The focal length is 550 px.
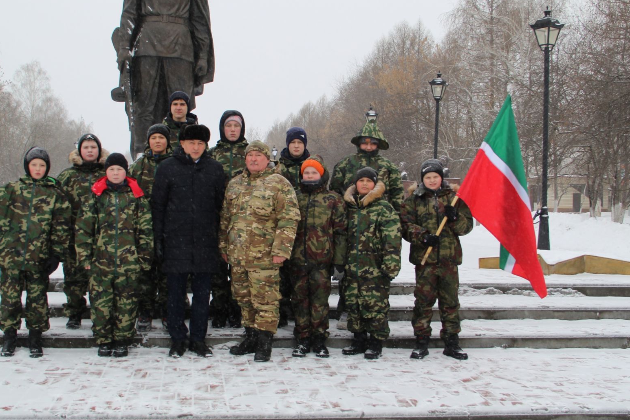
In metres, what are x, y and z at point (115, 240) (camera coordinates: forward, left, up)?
(4.77, 1.77, -0.27)

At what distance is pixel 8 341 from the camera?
15.4ft

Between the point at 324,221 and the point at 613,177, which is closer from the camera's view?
the point at 324,221

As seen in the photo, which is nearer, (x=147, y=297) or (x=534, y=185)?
(x=147, y=297)

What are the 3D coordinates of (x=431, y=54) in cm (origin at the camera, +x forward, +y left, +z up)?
(3770, -799, 1064)

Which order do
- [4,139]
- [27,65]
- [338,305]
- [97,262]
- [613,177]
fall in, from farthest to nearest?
1. [27,65]
2. [4,139]
3. [613,177]
4. [338,305]
5. [97,262]

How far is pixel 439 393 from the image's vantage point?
4.12 meters

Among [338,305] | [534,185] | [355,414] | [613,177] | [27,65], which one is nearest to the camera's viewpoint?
[355,414]

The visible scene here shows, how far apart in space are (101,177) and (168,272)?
119 cm

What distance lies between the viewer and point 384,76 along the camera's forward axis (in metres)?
37.1

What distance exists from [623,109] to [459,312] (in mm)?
14615

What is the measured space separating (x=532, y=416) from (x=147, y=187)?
12.8ft

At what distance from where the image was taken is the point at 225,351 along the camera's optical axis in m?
5.00

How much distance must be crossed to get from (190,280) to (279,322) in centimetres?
104

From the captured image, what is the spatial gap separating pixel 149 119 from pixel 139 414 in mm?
4176

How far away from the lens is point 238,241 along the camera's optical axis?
4.74 meters

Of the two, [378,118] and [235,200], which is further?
[378,118]

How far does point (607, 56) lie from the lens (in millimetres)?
18571

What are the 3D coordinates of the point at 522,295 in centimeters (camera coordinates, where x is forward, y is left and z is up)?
(747, -280, -116)

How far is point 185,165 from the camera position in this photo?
4886mm

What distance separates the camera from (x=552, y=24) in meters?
11.1

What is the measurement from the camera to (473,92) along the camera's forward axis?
98.1 ft

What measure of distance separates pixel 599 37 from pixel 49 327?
20.2m
